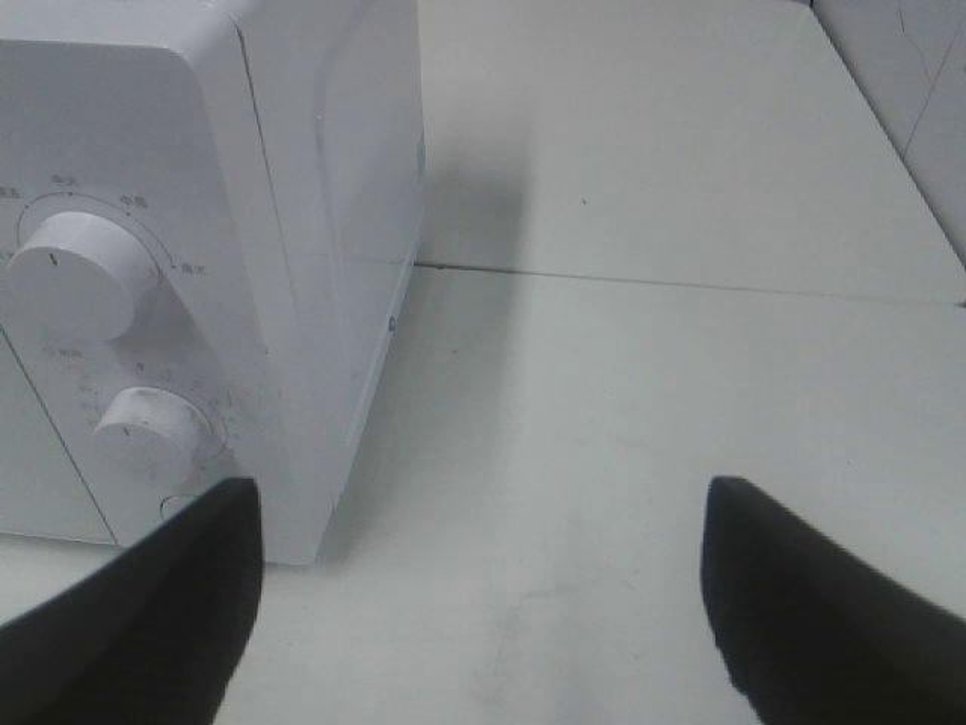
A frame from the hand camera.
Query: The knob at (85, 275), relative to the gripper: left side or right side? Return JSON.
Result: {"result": "left"}
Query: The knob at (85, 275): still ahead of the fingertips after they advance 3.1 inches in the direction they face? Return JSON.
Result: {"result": true}
